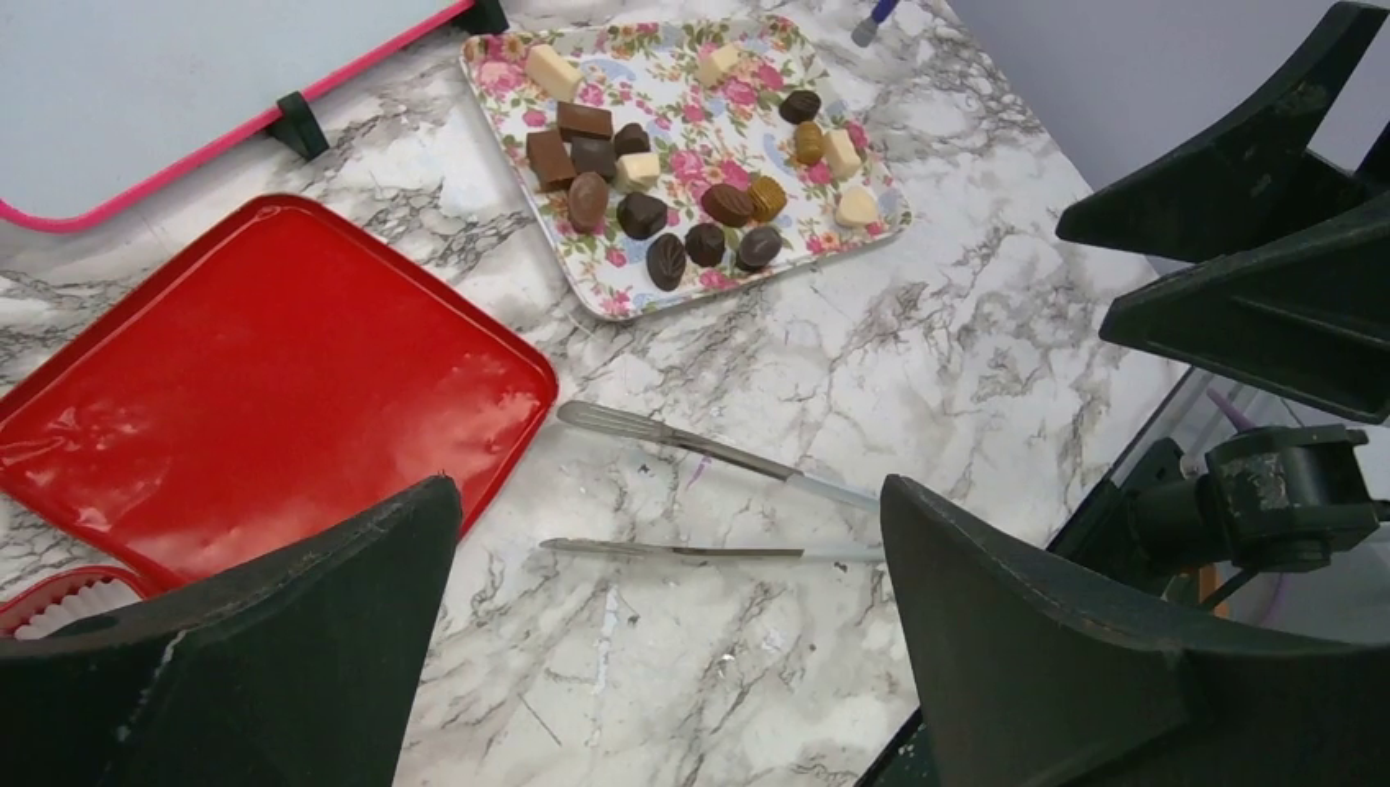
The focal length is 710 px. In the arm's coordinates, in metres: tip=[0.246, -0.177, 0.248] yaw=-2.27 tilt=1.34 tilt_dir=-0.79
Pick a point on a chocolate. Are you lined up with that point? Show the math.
Chocolate: at (663, 253)
Spot straight below the gripper: (500, 635)
Offset right in the picture ≈ 0.069 m
Offset up in the picture ≈ 0.229 m
Picture right, in the arm's axes = (cos(yaw), sin(yaw)) = (cos(-2.27), sin(-2.27)) = (-0.644, -0.765)
Picture up, in the arm's axes = (-sin(yaw), cos(yaw)) = (0.765, -0.644)
Move = offset right × picture right + offset up × picture up = 0.069 × (-0.644, -0.765) + 0.229 × (0.765, -0.644) = (0.131, -0.200) m
Target = tip + move = (0.246, -0.177) + (0.131, -0.200) = (0.377, -0.377) m
Length of the move = √(0.131² + (-0.200)²) = 0.239 m
Lined up (within 0.02 m)? 0.239 ≥ 0.02, so no
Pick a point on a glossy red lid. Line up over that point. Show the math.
Glossy red lid: at (292, 377)
Spot straight below the gripper: (500, 635)
Offset right in the picture ≈ -0.114 m
Offset up in the picture ≈ 0.112 m
Picture right, in the arm's axes = (cos(yaw), sin(yaw)) = (cos(-2.27), sin(-2.27)) = (-0.644, -0.765)
Picture up, in the arm's axes = (-sin(yaw), cos(yaw)) = (0.765, -0.644)
Move = offset right × picture right + offset up × picture up = -0.114 × (-0.644, -0.765) + 0.112 × (0.765, -0.644) = (0.159, 0.015) m
Target = tip + move = (0.246, -0.177) + (0.159, 0.015) = (0.405, -0.162) m
Length of the move = √(0.159² + 0.015²) = 0.160 m
Lined up before moving (within 0.02 m)? 0.160 ≥ 0.02, so no
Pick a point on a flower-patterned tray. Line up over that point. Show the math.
Flower-patterned tray: at (722, 135)
Spot straight below the gripper: (500, 635)
Offset right in the picture ≈ 0.115 m
Offset up in the picture ≈ 0.357 m
Picture right, in the arm's axes = (cos(yaw), sin(yaw)) = (cos(-2.27), sin(-2.27)) = (-0.644, -0.765)
Picture up, in the arm's axes = (-sin(yaw), cos(yaw)) = (0.765, -0.644)
Move = offset right × picture right + offset up × picture up = 0.115 × (-0.644, -0.765) + 0.357 × (0.765, -0.644) = (0.199, -0.318) m
Target = tip + move = (0.246, -0.177) + (0.199, -0.318) = (0.445, -0.495) m
Length of the move = √(0.199² + (-0.318)²) = 0.375 m
Lined up before moving (within 0.02 m)? 0.375 ≥ 0.02, so no
